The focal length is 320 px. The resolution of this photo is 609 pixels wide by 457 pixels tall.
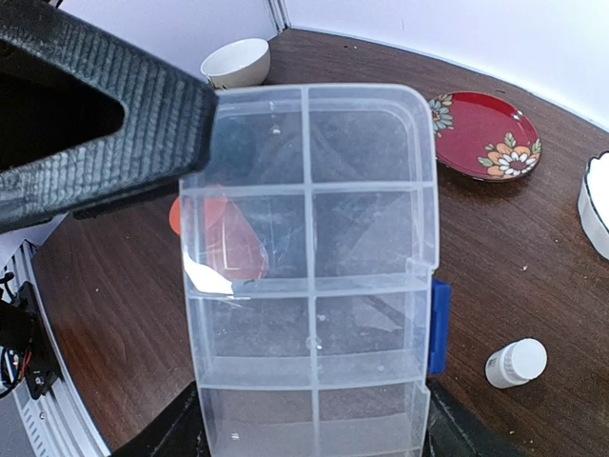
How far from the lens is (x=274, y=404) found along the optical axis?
78 millimetres

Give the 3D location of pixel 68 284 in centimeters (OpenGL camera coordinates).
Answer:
(-34.3, -8.3, -36.8)

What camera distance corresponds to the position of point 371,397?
0.078 metres

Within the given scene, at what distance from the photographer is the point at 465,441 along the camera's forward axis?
6.0 centimetres

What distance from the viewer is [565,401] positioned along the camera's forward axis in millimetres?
187

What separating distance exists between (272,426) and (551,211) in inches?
13.66

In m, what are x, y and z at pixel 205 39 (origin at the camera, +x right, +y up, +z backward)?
(-0.212, 0.380, -0.560)

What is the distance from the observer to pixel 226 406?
7.9cm

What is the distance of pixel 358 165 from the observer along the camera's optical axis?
7.8 cm

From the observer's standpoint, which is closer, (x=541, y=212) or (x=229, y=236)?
(x=229, y=236)

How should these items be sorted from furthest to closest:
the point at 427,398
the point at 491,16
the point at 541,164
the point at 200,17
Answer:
the point at 200,17, the point at 491,16, the point at 541,164, the point at 427,398

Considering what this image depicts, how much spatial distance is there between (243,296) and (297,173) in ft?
0.111

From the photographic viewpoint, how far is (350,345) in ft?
0.259

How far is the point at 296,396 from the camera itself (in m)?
0.078

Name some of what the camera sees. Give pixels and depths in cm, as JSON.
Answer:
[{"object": "cells", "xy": [366, 214], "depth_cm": 7.8}]

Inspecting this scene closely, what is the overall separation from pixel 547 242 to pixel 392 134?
11.57 inches

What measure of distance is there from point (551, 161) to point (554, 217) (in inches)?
3.39

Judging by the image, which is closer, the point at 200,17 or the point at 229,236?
the point at 229,236
